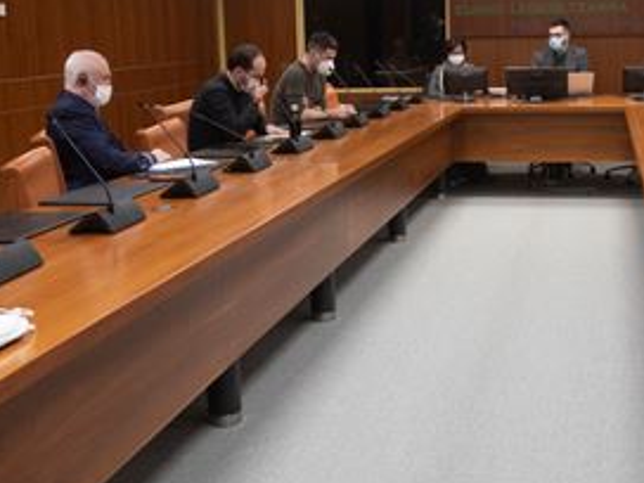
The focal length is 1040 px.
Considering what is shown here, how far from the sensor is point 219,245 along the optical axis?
119 inches

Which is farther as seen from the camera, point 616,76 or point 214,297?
point 616,76

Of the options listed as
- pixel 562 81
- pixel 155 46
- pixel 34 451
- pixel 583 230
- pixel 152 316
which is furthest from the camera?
pixel 155 46

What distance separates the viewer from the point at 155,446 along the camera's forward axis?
3.35 m

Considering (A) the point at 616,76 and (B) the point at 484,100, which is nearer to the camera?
(B) the point at 484,100

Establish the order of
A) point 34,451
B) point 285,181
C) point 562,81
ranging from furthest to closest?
point 562,81
point 285,181
point 34,451

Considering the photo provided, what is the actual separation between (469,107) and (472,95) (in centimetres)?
92

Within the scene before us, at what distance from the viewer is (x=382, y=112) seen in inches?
283

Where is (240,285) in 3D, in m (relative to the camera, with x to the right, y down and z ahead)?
(-0.26, 0.14, 3.43)

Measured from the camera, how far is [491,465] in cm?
306

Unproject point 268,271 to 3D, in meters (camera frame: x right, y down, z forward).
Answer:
(-0.19, 0.11, 3.71)

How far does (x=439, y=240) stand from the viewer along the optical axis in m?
6.22

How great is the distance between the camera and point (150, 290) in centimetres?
253

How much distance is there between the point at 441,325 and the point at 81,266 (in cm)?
207

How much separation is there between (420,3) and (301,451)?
888cm

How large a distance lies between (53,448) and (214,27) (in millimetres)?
9890

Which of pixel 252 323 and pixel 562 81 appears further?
pixel 562 81

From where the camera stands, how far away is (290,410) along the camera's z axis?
361 centimetres

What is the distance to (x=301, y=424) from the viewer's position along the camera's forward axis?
3.47 metres

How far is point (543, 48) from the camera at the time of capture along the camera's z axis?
9891mm

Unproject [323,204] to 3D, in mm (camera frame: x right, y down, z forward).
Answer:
(8, -155, 4444)

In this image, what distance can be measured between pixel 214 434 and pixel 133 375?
32.9 inches

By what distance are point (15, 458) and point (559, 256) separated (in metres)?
4.02
